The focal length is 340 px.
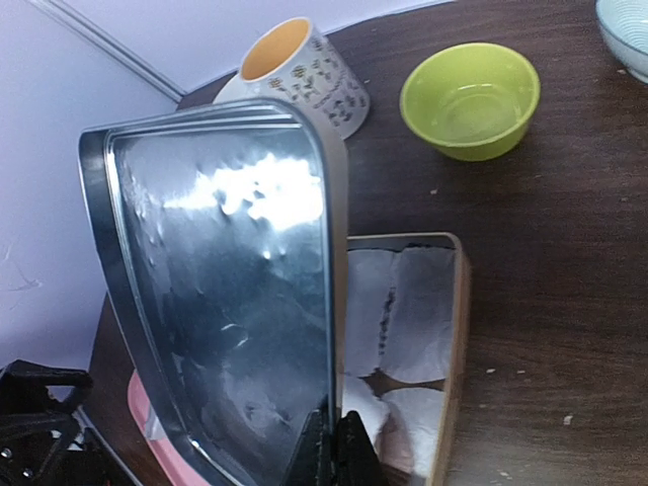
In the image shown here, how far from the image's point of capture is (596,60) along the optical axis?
22.8cm

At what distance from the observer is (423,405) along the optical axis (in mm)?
215

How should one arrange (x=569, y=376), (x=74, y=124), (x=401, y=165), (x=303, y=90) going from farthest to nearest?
(x=74, y=124) → (x=401, y=165) → (x=303, y=90) → (x=569, y=376)

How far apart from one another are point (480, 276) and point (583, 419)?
0.424 feet

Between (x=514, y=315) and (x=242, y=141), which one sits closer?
(x=242, y=141)

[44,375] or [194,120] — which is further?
[44,375]

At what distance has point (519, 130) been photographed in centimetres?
20.8

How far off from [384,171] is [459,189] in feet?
0.251

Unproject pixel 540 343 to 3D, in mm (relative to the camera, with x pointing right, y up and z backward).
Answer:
(142, -69, -195)

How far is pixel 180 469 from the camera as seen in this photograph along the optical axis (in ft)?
1.028

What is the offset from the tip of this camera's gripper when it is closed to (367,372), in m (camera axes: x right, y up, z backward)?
(0.026, -0.043, -0.149)

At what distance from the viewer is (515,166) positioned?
0.247 m

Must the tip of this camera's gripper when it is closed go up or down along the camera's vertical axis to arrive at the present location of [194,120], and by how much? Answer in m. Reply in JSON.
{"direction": "up", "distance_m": 0.088}

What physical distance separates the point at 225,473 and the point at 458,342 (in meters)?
0.151

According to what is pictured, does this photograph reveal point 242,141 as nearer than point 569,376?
Yes

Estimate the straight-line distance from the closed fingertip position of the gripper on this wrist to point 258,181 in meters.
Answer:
0.073

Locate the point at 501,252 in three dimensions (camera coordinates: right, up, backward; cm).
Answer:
(12.7, -0.9, -23.2)

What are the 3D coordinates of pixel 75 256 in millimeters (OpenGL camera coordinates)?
(-504, -31, -554)

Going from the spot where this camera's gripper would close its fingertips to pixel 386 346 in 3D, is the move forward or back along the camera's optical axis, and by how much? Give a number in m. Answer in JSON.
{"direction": "forward", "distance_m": 0.140}

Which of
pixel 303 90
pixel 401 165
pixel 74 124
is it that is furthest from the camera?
pixel 74 124

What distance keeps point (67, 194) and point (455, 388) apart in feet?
2.334

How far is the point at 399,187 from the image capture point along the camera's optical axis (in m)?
0.300

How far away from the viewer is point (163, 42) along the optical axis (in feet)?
1.838

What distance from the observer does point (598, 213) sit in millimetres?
198

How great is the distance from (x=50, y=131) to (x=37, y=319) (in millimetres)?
367

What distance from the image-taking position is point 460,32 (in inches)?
12.95

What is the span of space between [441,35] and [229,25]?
0.380 meters
